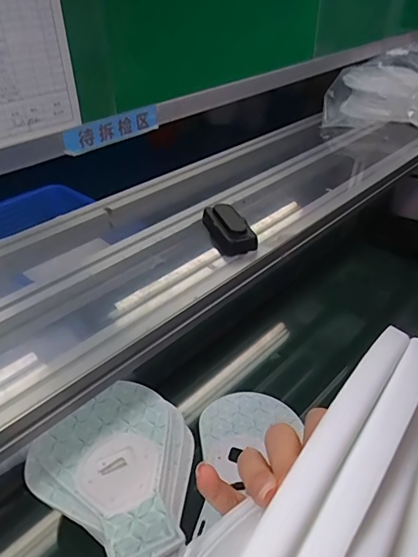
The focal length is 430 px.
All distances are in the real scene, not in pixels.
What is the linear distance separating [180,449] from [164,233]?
313 mm

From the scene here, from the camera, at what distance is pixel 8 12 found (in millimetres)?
376

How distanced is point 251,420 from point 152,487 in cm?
24.2

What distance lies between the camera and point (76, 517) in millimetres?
520

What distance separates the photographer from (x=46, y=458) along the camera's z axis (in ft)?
1.863

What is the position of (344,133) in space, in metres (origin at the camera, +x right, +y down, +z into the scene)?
(0.309, -0.331, 0.990)

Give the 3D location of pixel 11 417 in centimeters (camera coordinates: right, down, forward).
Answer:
(-18.0, 12.6, 39.4)

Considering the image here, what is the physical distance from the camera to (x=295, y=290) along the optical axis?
4.607 ft

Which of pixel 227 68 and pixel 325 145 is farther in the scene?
pixel 227 68

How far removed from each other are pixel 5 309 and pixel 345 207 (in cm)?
52.9

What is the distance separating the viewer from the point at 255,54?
111.9 centimetres

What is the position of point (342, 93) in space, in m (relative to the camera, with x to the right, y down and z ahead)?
(0.312, -0.434, 1.019)

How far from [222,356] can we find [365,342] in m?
0.517

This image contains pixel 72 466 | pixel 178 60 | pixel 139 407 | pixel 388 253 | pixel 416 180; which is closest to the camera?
pixel 72 466

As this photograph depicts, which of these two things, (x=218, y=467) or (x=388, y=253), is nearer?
(x=218, y=467)

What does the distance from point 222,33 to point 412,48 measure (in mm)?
470

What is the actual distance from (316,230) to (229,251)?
0.163 m

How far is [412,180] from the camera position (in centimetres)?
107.5

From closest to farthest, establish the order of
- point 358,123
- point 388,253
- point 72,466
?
point 72,466 → point 358,123 → point 388,253

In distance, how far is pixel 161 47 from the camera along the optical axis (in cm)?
138.8

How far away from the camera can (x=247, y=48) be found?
44.39 inches

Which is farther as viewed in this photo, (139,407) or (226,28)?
(226,28)

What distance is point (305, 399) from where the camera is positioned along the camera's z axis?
1734 millimetres
